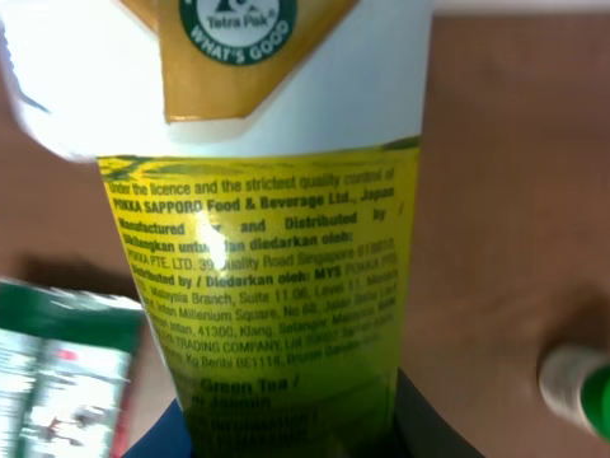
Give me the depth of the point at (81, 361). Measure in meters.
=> 0.350 meters
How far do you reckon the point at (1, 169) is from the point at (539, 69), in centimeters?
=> 57.5 centimeters
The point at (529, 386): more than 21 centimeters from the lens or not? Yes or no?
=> yes
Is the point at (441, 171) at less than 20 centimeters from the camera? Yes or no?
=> no
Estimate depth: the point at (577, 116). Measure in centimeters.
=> 44.6 centimeters
